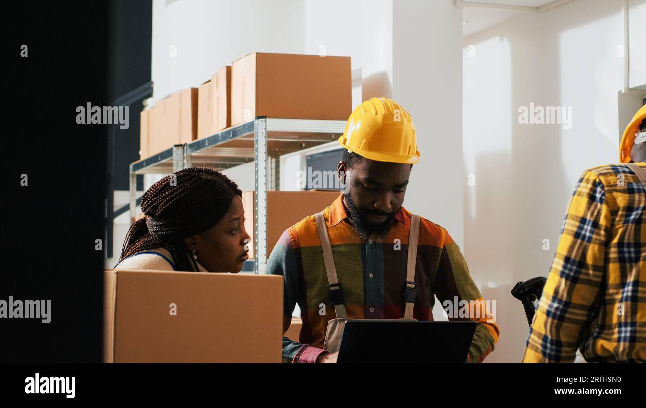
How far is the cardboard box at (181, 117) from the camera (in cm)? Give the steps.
Opposite edges: (179, 91), (183, 143)
Physical size ~ 34.5 cm
Apparent size = sqrt((183 - 179)**2 + (143 - 91)**2) = 52 px
Focal length ~ 670 px
Depth = focal length * physical size / apparent size = 670 * 34.5 / 52 = 444.5 cm
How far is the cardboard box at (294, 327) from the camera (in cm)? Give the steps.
Opposite edges: (300, 318), (290, 339)
Physical size ~ 10.9 cm
Apparent size = sqrt((300 - 290)**2 + (339 - 318)**2) = 23 px
Depth = focal length * physical size / apparent size = 670 * 10.9 / 23 = 317.5 cm
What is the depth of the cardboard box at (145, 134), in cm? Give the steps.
Opposite edges: (144, 109), (144, 158)
Physical size ~ 38.8 cm
Apparent size = 158 - 109 = 49 px
Depth = focal length * physical size / apparent size = 670 * 38.8 / 49 = 530.5 cm
